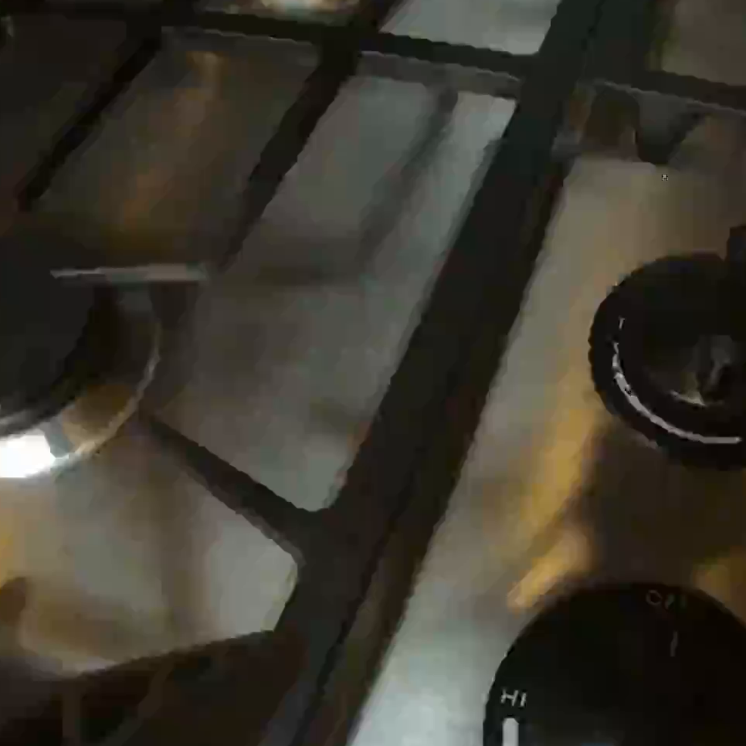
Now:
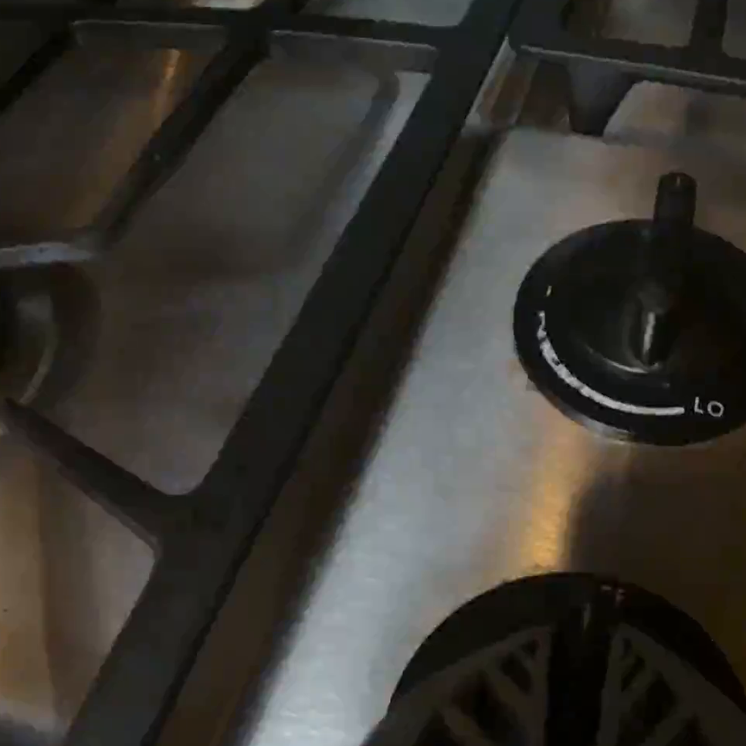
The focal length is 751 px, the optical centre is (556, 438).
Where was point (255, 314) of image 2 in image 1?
[346, 324]
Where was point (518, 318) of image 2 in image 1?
[594, 346]
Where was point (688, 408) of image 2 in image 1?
[743, 438]
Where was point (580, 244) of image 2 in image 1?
[651, 278]
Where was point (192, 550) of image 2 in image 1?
[332, 562]
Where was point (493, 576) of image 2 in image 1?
[575, 583]
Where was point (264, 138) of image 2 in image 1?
[345, 146]
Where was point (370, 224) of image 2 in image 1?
[466, 260]
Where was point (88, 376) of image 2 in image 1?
[194, 378]
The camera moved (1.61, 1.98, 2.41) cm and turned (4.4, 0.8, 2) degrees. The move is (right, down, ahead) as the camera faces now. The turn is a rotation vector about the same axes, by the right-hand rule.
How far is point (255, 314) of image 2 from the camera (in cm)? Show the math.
In image 1: (346, 324)
Lens distortion: small
Without the rotation = (346, 324) rotated by (-4.4, -0.8, -2) degrees = (334, 390)
Shift in x = 334 - 255 = 79 px
Pixels from centre = 334 - 556 = -222 px
Depth = (focal length * move right - pixels from centre * move ahead) / shift = (751 * 1.61 - (-222) * 2.41) / 79 = (1209.11 - (-535.02)) / 79 = 1744.13 / 79 = 22.1 cm
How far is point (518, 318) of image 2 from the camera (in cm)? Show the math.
In image 1: (594, 346)
Lens distortion: small
Without the rotation = (594, 346) rotated by (-4.4, -0.8, -2) degrees = (581, 403)
Shift in y = 403 - 318 = 85 px
Pixels from centre = 403 - 438 = -35 px
Depth = (focal length * move down - pixels from centre * move ahead) / shift = (751 * 1.98 - (-35) * 2.41) / 85 = (1486.98 - (-84.35)) / 85 = 1571.33 / 85 = 18.5 cm
